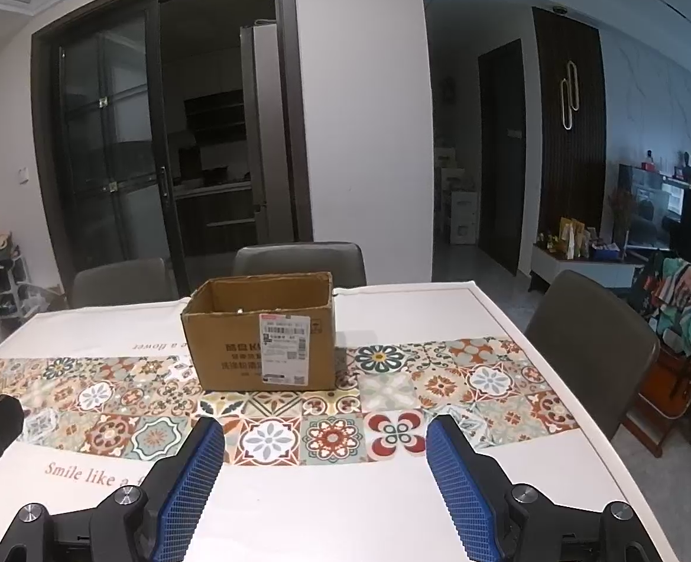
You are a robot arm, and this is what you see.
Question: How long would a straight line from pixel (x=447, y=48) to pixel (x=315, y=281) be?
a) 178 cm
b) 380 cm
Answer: b

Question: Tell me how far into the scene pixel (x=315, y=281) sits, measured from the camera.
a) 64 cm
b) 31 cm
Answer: a

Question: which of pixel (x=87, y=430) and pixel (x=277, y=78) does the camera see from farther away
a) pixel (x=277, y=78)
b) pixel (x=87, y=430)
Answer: a

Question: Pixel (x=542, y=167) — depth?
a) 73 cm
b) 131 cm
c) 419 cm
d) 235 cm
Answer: d

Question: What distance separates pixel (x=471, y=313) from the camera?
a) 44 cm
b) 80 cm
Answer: b

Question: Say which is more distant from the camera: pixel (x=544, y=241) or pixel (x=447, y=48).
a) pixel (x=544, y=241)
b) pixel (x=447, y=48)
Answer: b

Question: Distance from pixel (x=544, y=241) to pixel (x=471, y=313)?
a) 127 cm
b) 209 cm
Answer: b

